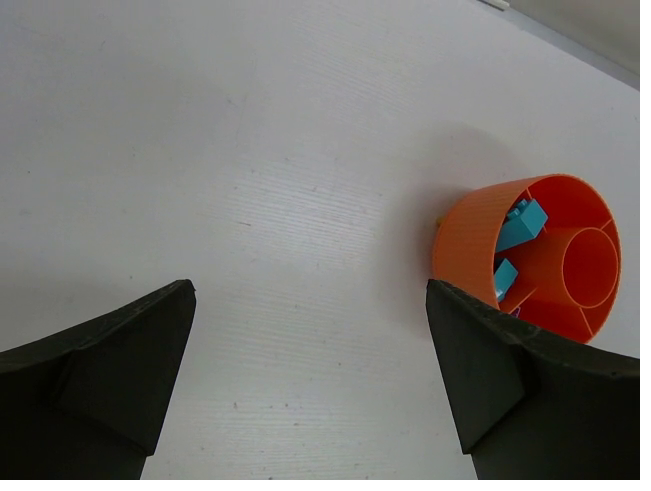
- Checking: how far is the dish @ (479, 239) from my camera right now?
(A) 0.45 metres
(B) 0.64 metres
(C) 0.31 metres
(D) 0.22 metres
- C
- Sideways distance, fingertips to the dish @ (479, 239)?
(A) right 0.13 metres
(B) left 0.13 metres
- A
